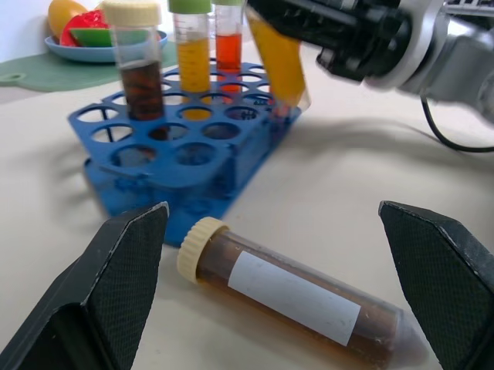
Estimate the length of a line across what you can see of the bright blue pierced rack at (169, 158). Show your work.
Actual size: about 14.8 cm
Opposite edges: (96, 192), (270, 112)
Size in pixels = sqrt((270 - 96)^2 + (192 - 112)^2) = 192 px
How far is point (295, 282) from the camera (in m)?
0.14
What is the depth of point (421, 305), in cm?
7.8
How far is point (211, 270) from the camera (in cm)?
14.8
